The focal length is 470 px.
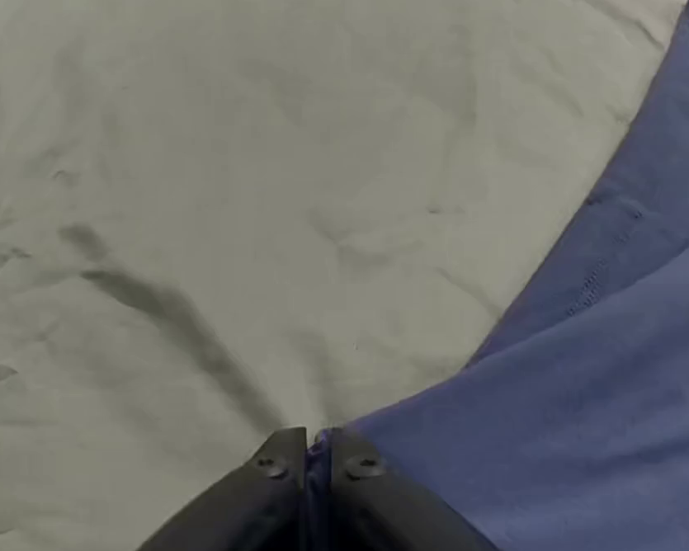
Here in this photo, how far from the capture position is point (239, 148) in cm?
17.6

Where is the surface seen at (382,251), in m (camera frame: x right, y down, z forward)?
(0.013, -0.008, 0.158)

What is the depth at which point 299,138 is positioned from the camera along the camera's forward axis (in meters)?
0.178

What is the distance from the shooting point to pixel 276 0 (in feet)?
0.800

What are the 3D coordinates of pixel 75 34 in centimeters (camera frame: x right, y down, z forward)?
(-17.3, -15.2, 23.9)

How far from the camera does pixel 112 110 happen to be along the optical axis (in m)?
0.192

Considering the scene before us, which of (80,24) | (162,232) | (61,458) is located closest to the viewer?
(61,458)

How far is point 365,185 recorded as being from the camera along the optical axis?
165 millimetres

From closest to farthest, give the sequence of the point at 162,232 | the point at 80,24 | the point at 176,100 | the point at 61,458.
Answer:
the point at 61,458
the point at 162,232
the point at 176,100
the point at 80,24

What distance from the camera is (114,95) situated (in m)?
0.199

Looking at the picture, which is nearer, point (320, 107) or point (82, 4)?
point (320, 107)

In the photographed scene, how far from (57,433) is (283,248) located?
9.3cm

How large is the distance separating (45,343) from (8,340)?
0.016 metres

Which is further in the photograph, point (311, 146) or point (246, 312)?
point (311, 146)

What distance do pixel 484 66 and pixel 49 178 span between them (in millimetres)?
207

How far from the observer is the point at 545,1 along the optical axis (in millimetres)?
247

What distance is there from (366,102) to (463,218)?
6.4 cm

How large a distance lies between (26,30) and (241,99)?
21.6cm

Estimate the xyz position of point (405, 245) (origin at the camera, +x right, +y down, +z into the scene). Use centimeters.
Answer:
(2.2, -1.0, 16.4)

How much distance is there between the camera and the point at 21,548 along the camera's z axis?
0.099m

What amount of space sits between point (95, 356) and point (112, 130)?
0.108m

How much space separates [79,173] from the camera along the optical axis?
171 mm

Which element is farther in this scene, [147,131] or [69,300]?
[147,131]
